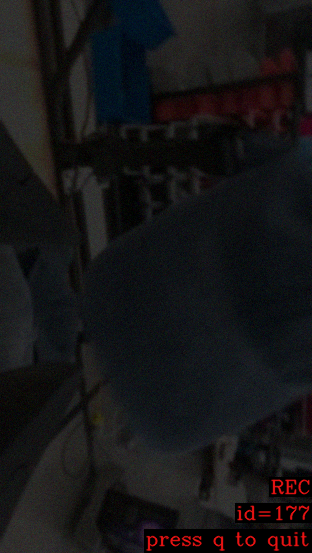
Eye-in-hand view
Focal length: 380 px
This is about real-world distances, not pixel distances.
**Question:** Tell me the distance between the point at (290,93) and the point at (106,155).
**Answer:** 2.18 m.

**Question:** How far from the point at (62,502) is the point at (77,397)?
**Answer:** 0.64 m.

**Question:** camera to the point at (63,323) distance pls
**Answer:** 0.53 m.

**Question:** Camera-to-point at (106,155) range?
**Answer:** 0.78 m.

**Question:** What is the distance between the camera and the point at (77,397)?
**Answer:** 2.46 m.

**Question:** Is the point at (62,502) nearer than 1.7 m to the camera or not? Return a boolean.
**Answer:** False

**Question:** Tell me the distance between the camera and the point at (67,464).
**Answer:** 2.41 m.

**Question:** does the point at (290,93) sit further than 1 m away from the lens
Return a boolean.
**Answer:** True

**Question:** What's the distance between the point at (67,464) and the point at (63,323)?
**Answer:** 2.24 m.

